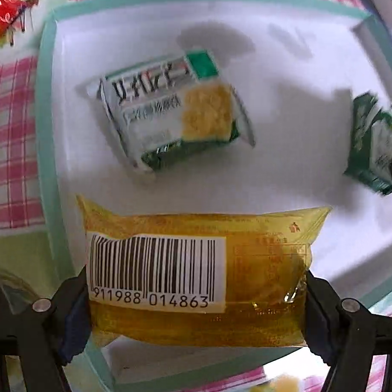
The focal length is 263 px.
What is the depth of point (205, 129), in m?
0.126
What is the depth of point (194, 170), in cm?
14.9
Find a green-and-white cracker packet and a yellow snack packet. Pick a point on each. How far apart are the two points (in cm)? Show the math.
Green-and-white cracker packet: pixel (173, 113), depth ≈ 12.5 cm
Yellow snack packet: pixel (263, 254), depth ≈ 8.5 cm
Difference across the image ≈ 6.7 cm
Depth difference = 12.5 − 8.5 = 4.0 cm
Distance = √(difference across the image² + depth difference²) = √(6.7² + 4.0²) = 7.8 cm
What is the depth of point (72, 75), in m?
0.148
